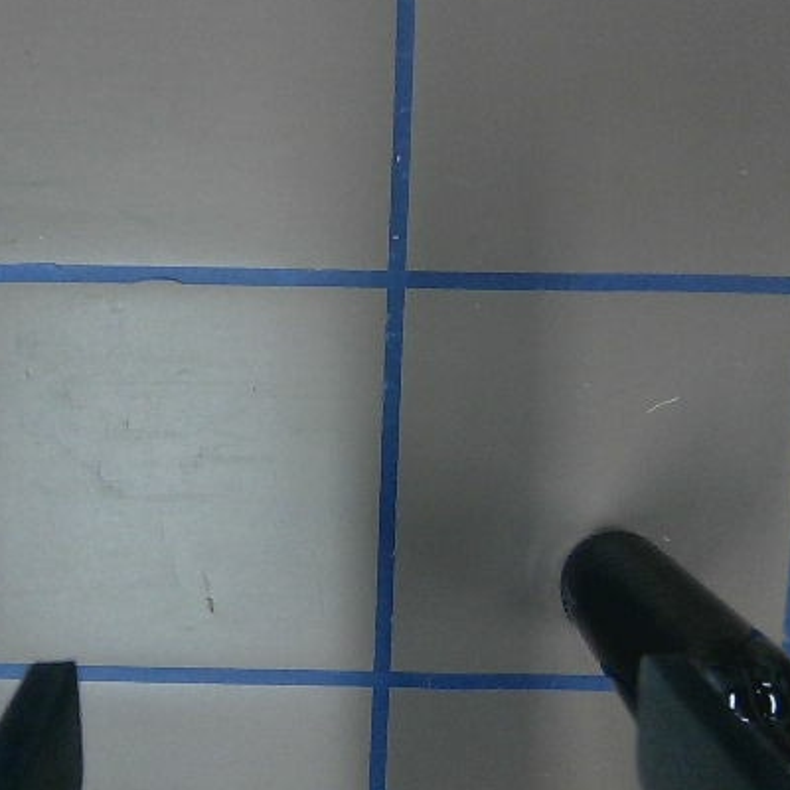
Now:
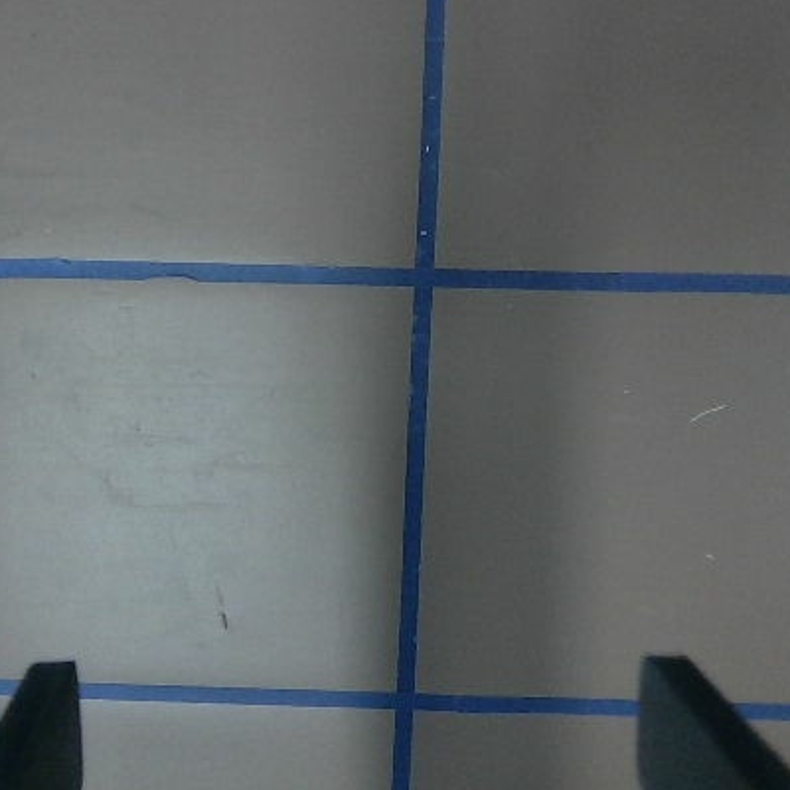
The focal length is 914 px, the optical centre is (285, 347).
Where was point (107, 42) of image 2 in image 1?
[96, 58]
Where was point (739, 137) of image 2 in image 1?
[690, 146]
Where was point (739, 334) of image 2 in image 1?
[692, 331]
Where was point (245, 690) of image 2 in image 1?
[231, 671]
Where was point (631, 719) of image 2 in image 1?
[596, 695]
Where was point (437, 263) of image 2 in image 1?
[409, 266]
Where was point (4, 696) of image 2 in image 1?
[3, 682]
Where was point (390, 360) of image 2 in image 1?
[365, 357]
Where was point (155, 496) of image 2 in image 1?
[144, 488]
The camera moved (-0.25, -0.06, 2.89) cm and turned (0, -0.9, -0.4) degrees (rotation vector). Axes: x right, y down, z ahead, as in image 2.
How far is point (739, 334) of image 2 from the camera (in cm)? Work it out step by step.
In image 1: (692, 331)
Lens distortion: small
With the camera's turn undone = (692, 331) rotated by (0, 0.9, 0.4) degrees = (709, 334)
Shift in x = 709 - 739 = -30 px
Pixels from centre = 709 - 285 = 424 px
Depth = (focal length × move right - pixels from centre × move ahead) / shift = (914 × (-0.25) - 424 × 2.89) / (-30) = (-228.5 - 1225.36) / (-30) = -1453.86 / (-30) = 48.5 cm
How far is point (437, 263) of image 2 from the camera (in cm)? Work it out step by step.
In image 1: (409, 266)
Lens distortion: small
With the camera's turn undone = (409, 266) rotated by (0, 0.9, 0.4) degrees = (424, 267)
Shift in x = 424 - 437 = -13 px
Pixels from centre = 424 - 285 = 139 px
Depth = (focal length × move right - pixels from centre × move ahead) / shift = (914 × (-0.25) - 139 × 2.89) / (-13) = (-228.5 - 401.71) / (-13) = -630.21 / (-13) = 48.5 cm
